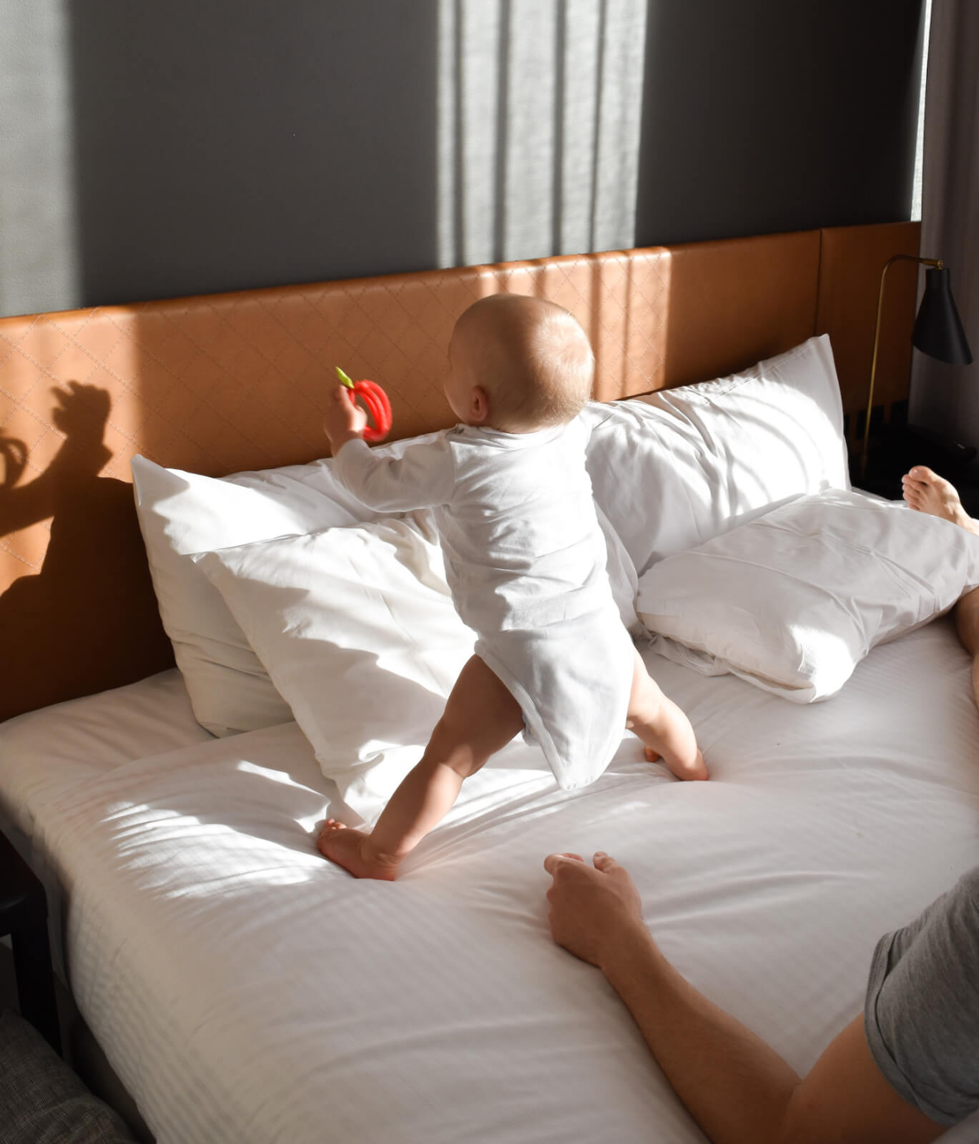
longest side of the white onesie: 1.4 feet.
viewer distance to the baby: 5.8 feet.
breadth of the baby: 0.9 feet.
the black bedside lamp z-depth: 8.8 feet.
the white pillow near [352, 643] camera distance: 6.2 feet.
